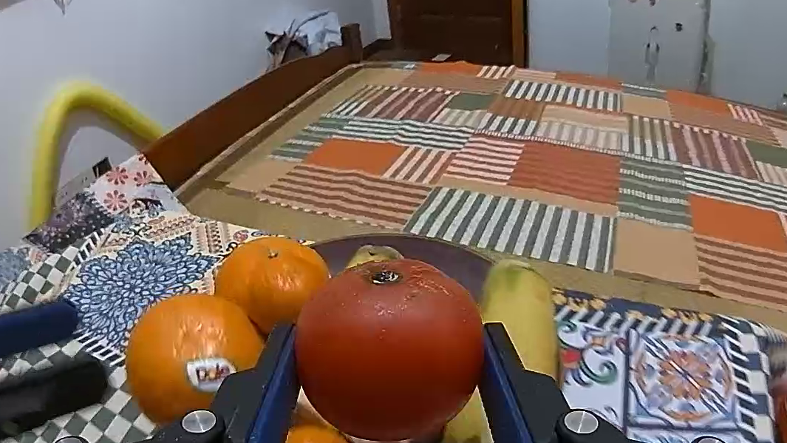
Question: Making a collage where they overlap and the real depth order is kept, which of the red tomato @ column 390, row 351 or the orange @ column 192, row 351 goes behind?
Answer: the orange

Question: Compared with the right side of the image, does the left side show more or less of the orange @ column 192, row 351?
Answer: more

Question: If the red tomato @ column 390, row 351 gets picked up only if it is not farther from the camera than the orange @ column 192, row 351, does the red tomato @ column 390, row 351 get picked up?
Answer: yes

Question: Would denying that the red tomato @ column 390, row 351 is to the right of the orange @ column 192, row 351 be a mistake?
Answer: yes

